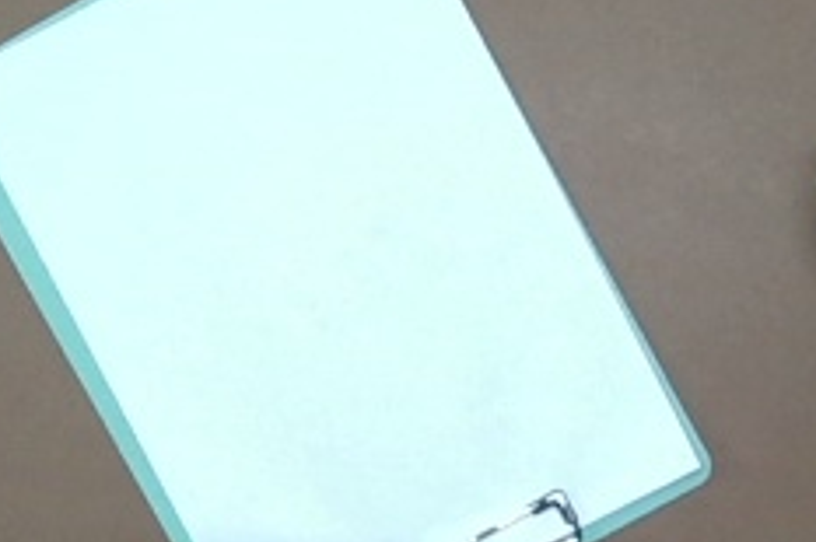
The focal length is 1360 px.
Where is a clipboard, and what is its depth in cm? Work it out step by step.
Position in the image: (288, 225)
Edge pixels: (97, 405), (540, 158)
Apparent size = √((540 − 97)² + (405 − 158)²) = 507 px
Actual size ≈ 21.9 cm
Depth = focal length × actual size ÷ apparent size = 1360 × 21.9 ÷ 507 = 58.7 cm
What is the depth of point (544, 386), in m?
0.583
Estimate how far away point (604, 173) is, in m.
0.580
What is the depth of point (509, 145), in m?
0.578
